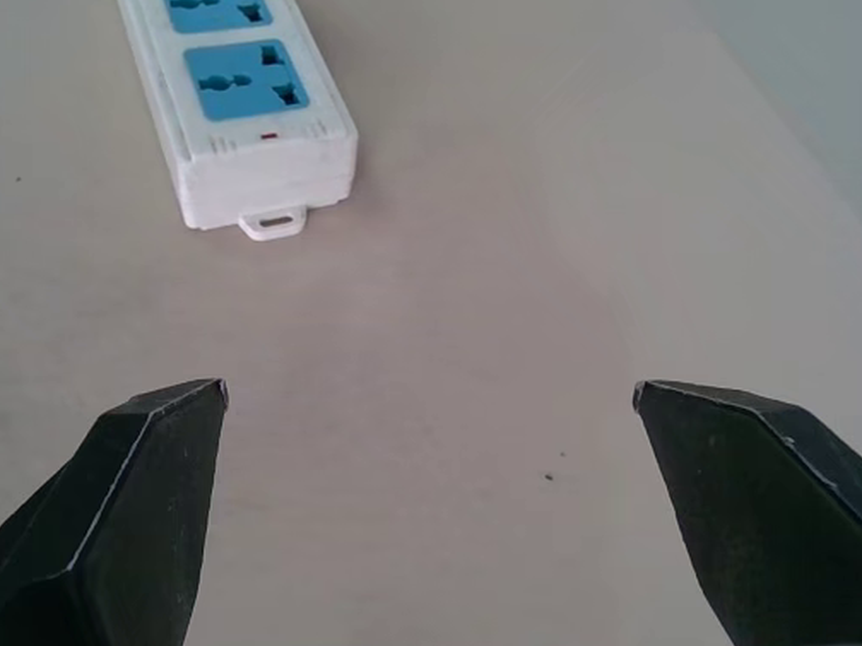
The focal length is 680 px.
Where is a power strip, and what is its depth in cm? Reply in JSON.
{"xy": [257, 132], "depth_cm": 20.5}
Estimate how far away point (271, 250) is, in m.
0.226
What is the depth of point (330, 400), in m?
0.203
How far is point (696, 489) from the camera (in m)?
0.086
